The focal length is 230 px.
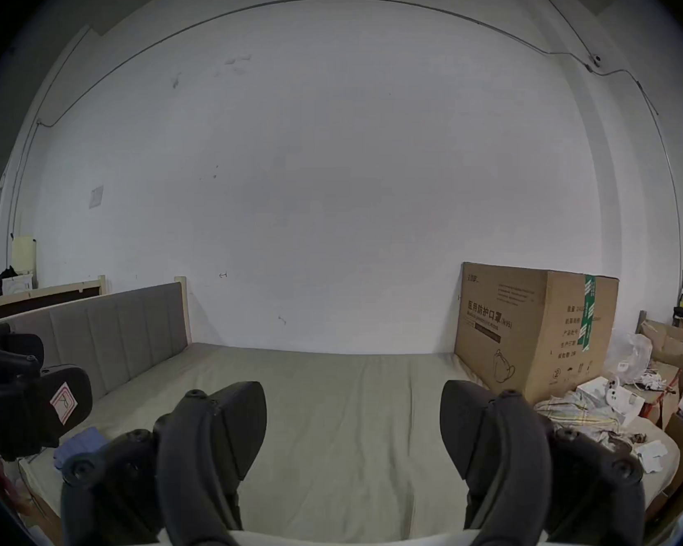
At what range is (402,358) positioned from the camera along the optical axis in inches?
42.56

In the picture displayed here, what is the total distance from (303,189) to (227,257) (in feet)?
1.74

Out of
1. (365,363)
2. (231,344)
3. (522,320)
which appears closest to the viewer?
(522,320)

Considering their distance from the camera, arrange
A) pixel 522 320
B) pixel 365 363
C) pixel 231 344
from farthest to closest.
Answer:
1. pixel 231 344
2. pixel 365 363
3. pixel 522 320

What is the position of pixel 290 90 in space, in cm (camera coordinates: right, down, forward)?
(-30.2, -105.5, 107.3)

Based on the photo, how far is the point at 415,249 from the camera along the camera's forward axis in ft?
3.69

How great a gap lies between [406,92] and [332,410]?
5.190ft

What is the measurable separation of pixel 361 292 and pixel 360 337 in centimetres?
22.9

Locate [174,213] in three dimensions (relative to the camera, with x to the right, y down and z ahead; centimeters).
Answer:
(-97.3, -35.7, 112.5)

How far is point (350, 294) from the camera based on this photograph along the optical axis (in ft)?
3.75

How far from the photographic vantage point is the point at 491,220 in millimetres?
1089

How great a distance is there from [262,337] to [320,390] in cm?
51.7

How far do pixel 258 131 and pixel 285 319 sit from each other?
1.03 metres

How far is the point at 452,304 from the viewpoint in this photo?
1140mm

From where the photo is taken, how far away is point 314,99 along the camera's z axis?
3.531 feet

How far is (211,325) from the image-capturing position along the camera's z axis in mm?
1165

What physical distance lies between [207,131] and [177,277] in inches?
34.38

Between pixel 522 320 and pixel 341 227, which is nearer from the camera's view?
pixel 522 320

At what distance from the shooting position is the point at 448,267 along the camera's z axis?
1.13m

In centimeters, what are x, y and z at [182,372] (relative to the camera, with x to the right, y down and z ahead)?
(-69.5, 41.6, 80.4)

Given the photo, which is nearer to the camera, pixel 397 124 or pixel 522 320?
pixel 522 320

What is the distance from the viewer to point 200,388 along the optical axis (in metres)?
0.71
